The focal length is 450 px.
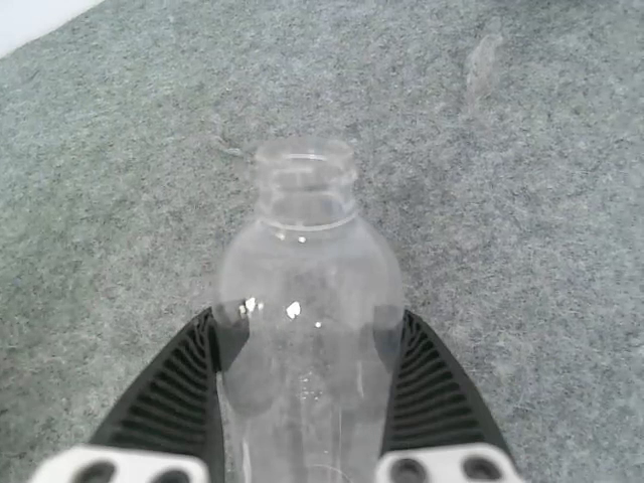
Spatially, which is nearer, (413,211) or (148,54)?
(413,211)

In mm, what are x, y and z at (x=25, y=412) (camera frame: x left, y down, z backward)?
(163, 90, -241)

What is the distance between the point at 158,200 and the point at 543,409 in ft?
0.830

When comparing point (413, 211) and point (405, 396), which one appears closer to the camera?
point (405, 396)

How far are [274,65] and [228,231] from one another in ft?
0.497

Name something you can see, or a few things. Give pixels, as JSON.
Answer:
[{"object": "bottle", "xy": [303, 303]}]

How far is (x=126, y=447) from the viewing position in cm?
7.9

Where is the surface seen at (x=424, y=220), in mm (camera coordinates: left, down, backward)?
(-54, -13, -266)

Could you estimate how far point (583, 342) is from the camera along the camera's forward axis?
8.79 inches

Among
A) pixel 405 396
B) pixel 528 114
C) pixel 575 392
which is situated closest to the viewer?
pixel 405 396

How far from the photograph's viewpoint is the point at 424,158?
28.8 cm

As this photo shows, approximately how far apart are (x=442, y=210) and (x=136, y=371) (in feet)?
0.633

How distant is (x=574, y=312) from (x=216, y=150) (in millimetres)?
241

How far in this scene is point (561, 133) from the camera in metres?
0.285

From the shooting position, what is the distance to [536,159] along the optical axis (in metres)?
0.278

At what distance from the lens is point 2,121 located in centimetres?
36.2

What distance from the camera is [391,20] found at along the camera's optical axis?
36.3 centimetres

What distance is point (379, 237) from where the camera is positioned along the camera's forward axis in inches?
10.41
